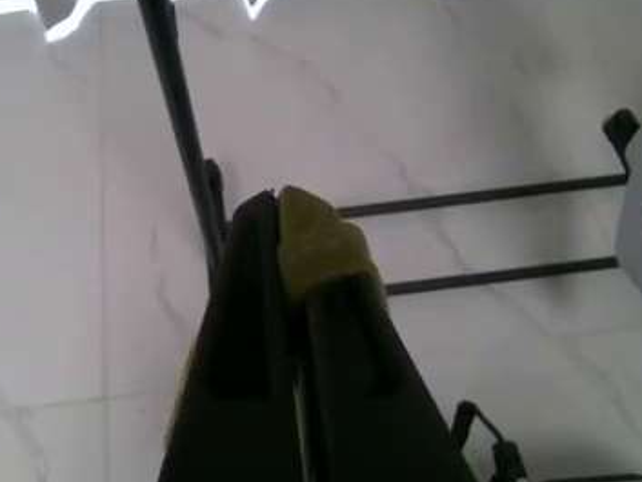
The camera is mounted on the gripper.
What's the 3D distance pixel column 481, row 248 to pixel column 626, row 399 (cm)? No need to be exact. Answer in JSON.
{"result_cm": 28}

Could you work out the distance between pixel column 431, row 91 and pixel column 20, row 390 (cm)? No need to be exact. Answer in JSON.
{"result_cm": 87}

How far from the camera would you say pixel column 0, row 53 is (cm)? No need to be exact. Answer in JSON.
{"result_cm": 111}

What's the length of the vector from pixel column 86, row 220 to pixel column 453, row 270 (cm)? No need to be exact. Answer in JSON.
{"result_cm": 60}

